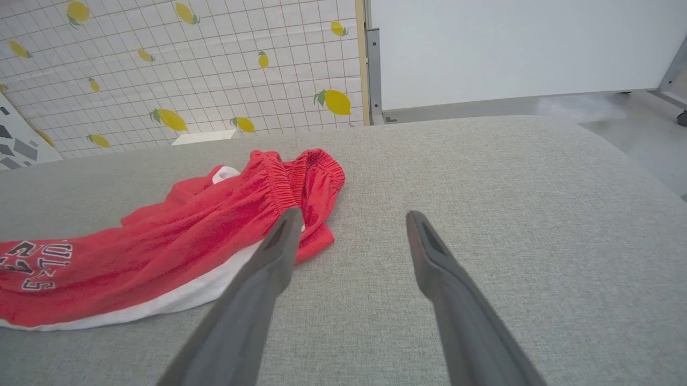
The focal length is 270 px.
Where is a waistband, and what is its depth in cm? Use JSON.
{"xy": [278, 182], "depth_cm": 24.0}
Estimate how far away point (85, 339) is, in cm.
18.9
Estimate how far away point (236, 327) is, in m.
0.060
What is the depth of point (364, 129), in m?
0.399
